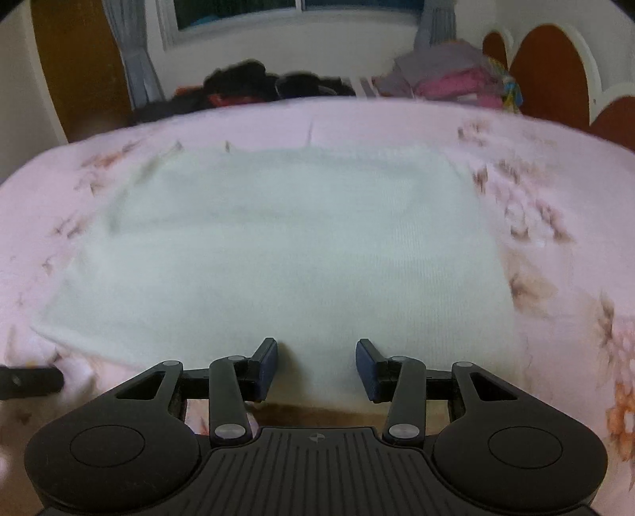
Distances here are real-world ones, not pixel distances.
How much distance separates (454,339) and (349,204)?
0.488 ft

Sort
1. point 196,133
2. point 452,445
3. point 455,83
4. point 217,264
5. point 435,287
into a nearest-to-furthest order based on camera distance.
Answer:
point 452,445 < point 435,287 < point 217,264 < point 196,133 < point 455,83

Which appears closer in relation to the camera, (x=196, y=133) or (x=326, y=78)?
(x=196, y=133)

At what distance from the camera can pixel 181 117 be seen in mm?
462

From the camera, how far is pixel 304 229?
0.231 metres

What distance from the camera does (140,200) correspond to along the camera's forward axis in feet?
0.925

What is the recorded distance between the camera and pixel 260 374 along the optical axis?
10.1cm

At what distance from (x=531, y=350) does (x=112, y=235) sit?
375mm

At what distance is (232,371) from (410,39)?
1.994m

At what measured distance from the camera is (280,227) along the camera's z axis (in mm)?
235

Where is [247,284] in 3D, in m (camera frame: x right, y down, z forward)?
(-0.047, 0.006, 0.198)

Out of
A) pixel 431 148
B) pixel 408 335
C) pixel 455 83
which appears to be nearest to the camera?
pixel 408 335

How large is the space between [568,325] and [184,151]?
45.7 cm

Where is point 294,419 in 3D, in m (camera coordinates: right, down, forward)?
(-0.011, 0.068, 0.128)

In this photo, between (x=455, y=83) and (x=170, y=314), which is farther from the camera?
(x=455, y=83)

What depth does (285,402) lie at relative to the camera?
0.134m

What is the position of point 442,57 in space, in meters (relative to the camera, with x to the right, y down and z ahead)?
(0.607, -1.051, 1.056)

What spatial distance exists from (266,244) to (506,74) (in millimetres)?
1464

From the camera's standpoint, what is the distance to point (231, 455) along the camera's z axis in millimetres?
49

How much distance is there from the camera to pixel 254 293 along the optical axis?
0.193 meters

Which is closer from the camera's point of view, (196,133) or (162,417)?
(162,417)

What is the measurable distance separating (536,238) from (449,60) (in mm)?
1332

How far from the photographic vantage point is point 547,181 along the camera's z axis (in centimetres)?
28.0
